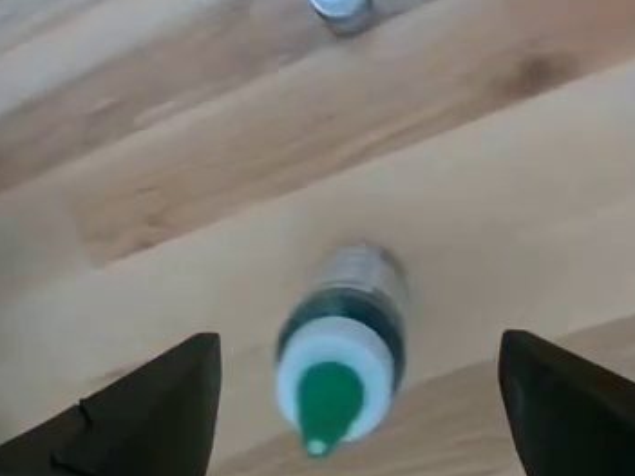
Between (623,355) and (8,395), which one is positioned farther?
(8,395)

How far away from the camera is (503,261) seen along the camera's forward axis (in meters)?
0.225

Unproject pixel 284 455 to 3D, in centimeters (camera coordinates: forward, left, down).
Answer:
(25.8, 1.5, 9.7)

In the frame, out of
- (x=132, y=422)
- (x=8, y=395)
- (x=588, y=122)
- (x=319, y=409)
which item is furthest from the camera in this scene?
(x=8, y=395)

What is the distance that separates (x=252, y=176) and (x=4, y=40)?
11.9 centimetres

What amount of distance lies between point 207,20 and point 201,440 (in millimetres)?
179

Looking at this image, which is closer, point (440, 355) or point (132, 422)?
point (132, 422)

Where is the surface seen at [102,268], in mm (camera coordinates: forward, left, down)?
(256, 95, 14)

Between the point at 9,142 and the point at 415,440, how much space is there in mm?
216

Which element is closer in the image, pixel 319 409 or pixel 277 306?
pixel 319 409

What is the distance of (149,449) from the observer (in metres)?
0.072

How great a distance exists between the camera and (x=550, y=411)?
0.281ft

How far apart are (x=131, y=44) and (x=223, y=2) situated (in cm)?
4.1

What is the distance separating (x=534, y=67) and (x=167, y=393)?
18.2cm

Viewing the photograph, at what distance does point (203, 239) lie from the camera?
0.245 meters

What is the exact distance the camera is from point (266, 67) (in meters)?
0.226

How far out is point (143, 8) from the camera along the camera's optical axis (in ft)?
0.755

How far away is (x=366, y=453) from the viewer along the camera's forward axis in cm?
25.1

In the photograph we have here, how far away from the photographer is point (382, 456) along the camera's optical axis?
250 millimetres

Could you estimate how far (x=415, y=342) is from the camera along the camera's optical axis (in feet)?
0.778

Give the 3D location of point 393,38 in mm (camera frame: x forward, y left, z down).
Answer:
(216, -28, -72)

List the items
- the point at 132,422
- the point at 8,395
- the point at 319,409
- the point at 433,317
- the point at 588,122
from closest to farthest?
the point at 132,422
the point at 319,409
the point at 588,122
the point at 433,317
the point at 8,395

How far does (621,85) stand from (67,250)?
0.230 m
